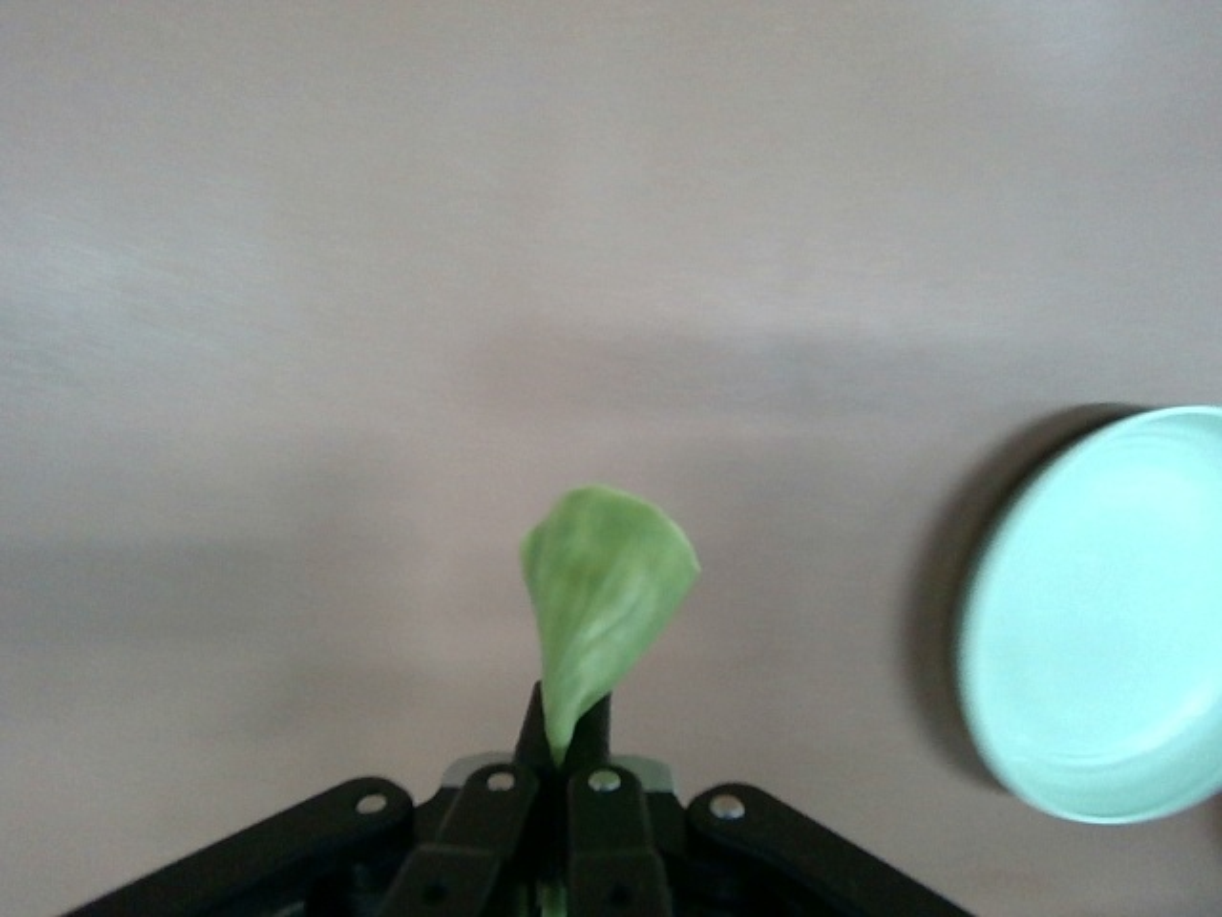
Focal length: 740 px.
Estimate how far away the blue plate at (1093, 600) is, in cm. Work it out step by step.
True size ≈ 17.7 cm
Edges: (1089, 436), (1089, 820)
Size in the image = 820 - 436 = 384 px
Distance = focal length × true size / size in the image = 740 × 17.7 / 384 = 34.1 cm
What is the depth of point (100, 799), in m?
0.268
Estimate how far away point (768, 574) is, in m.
0.307
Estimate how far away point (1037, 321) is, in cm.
31.2
